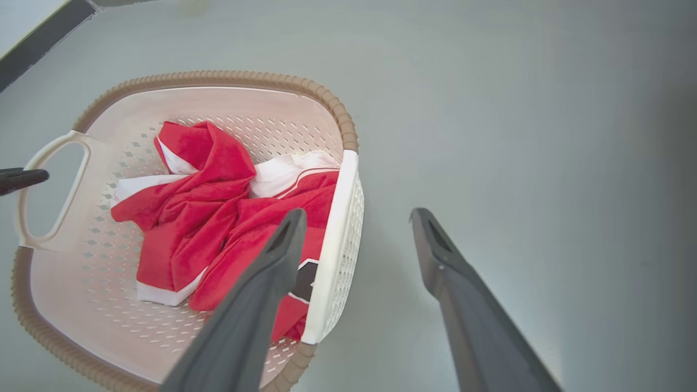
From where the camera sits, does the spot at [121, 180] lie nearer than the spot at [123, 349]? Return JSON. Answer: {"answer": false}
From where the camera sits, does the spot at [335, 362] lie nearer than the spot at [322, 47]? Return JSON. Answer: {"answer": true}
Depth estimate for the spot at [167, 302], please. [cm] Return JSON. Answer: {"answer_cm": 28.0}
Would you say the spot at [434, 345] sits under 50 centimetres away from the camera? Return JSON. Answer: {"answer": true}
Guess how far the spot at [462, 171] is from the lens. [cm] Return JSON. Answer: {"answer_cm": 29.1}
